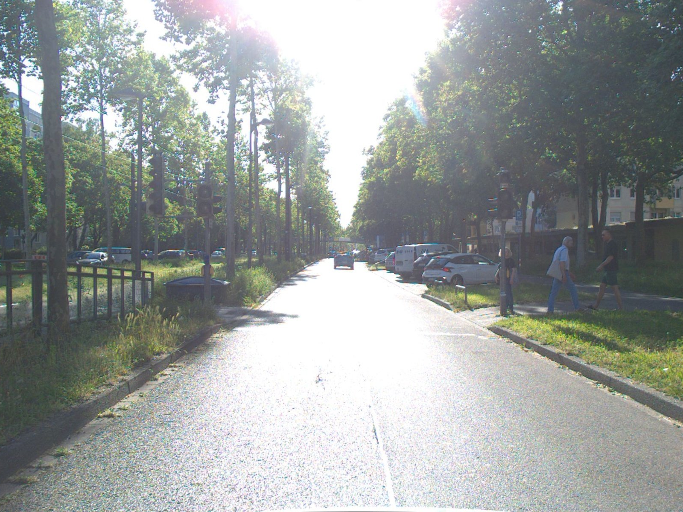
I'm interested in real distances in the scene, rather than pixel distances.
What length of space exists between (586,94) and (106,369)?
25214 millimetres

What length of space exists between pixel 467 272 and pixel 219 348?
19.2 meters

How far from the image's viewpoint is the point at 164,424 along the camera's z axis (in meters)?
6.14

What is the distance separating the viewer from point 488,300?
1946 centimetres

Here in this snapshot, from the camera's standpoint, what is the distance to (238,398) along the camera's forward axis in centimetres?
727

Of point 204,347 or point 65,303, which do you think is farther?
point 204,347

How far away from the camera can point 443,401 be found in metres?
7.21

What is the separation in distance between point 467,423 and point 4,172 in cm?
5137

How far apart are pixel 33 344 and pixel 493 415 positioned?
5084 millimetres

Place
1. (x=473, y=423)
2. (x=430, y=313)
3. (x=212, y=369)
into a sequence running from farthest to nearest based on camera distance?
(x=430, y=313) → (x=212, y=369) → (x=473, y=423)

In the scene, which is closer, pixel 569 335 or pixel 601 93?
pixel 569 335

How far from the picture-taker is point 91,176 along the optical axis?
75.3 metres

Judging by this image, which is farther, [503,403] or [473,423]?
[503,403]

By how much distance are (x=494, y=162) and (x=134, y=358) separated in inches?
1326

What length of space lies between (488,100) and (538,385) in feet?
87.7

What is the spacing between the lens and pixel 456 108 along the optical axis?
3466 centimetres

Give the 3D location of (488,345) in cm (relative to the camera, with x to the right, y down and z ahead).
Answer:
(253, 146, 1178)

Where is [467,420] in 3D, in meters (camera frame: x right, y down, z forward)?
(1.17, 1.46, 6.40)

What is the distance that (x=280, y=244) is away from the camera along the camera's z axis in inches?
1807

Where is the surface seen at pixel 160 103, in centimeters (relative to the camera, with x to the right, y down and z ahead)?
(-1450, -1170, 5545)

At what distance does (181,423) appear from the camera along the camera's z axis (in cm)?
618

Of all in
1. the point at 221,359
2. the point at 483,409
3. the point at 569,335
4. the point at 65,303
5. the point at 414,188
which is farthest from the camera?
the point at 414,188

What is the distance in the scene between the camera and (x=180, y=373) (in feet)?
28.3
